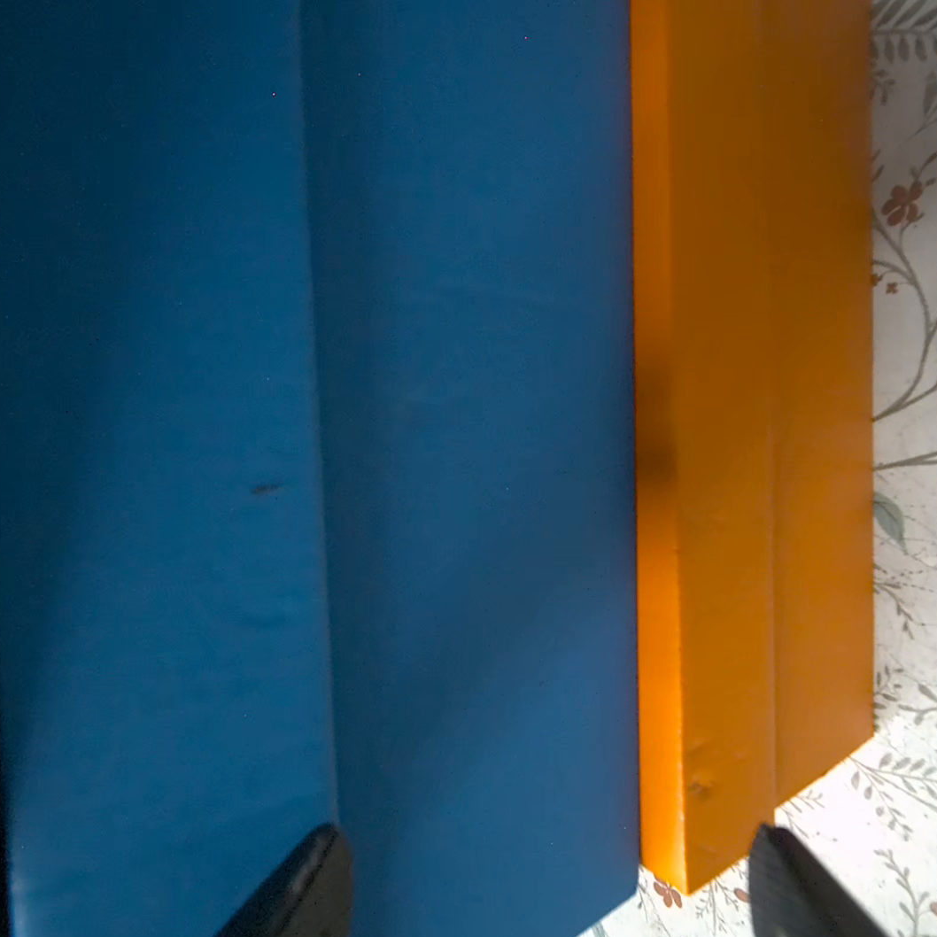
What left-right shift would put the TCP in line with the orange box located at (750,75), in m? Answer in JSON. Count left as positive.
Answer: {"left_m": -0.049}
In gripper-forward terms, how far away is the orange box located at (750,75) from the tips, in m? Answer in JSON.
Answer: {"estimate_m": 0.127}
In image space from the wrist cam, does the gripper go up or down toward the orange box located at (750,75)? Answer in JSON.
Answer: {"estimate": "up"}
